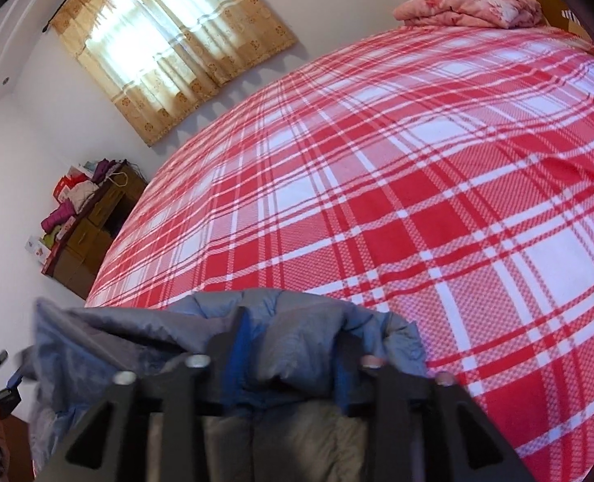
What's the camera depth reading for the jacket near (300, 340), in inches? Roughly is fine.
Answer: 4 inches
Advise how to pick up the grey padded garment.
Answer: Pinch a thick fold of the fabric firmly and lift it slowly so it doesn't slip or snag.
Report the depth value at the wooden cabinet near (91, 234). In inches, please. Roughly is fine.
Answer: 51 inches
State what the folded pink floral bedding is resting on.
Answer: On the bed
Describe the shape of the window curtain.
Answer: The curtain is roughly rectangular and appears tilted in the view.
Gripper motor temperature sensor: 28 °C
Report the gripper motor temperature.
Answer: The gripper motor temperature is 28 °C.
